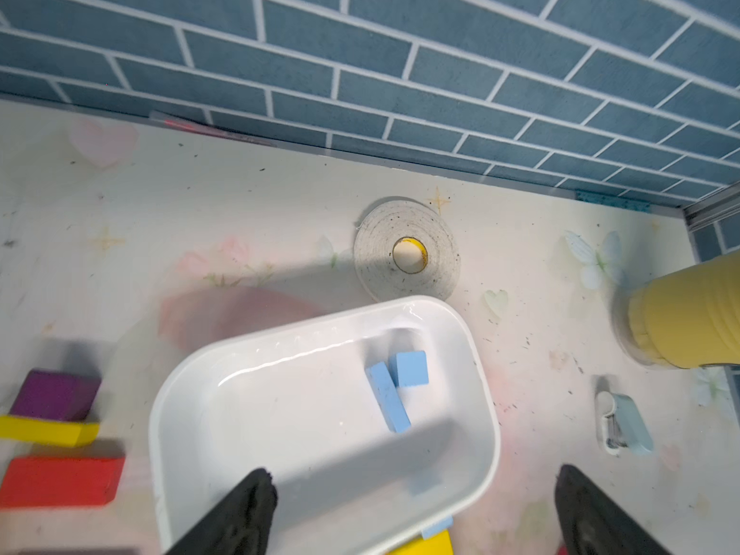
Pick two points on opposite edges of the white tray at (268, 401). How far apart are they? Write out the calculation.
True size ≈ 25.0 cm
Edges: (154, 480), (491, 401)
Apparent size = sqrt((491 - 154)^2 + (480 - 401)^2) = 346 px
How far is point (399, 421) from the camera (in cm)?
28.6
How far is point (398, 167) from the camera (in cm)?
40.0
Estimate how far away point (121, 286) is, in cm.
27.3
